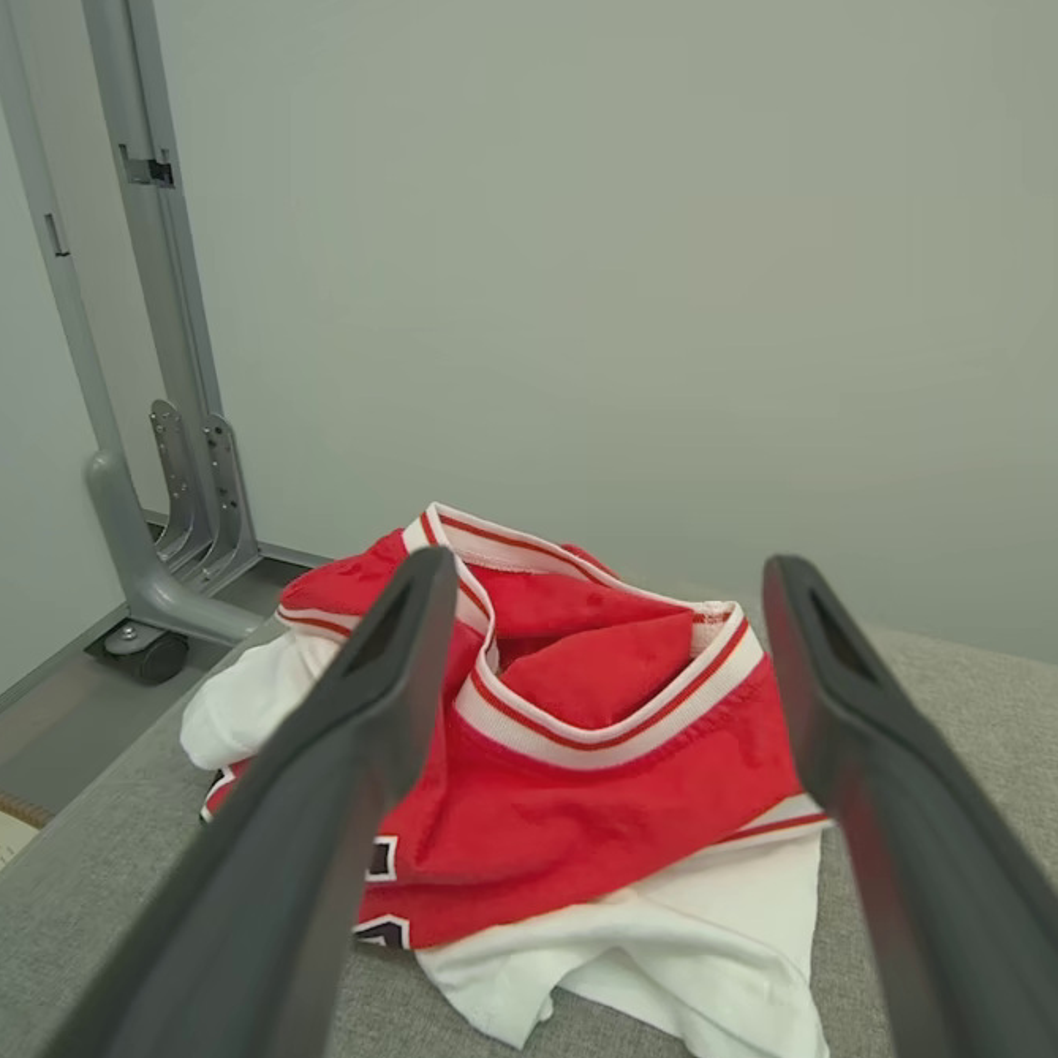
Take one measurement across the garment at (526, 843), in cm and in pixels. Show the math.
True size ~ 14.7 cm
Opposite edges: (467, 1022), (615, 575)
Size in pixels = sqrt((615 - 467)**2 + (1022 - 575)**2) = 471 px
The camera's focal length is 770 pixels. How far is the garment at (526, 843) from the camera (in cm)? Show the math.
Distance = focal length * true size / size in pixels = 770 * 14.7 / 471 = 24.0 cm
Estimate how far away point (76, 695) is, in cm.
67.9
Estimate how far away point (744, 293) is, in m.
0.553
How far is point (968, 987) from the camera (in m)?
0.059
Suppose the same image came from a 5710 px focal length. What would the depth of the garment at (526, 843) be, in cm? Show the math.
Distance = focal length * true size / size in pixels = 5710 * 14.7 / 471 = 178.2 cm
